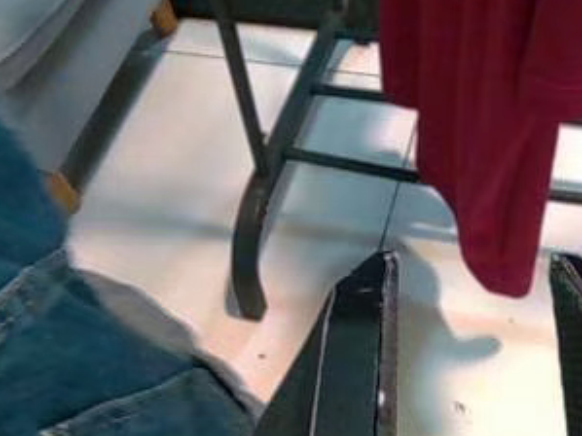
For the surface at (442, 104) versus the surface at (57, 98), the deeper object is the surface at (57, 98).
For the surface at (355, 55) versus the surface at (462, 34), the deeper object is the surface at (355, 55).
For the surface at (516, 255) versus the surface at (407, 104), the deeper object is the surface at (407, 104).
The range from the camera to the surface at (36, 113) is 0.86 m.
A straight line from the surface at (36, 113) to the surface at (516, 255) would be 0.51 m long.
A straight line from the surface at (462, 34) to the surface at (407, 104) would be 0.21 m long.
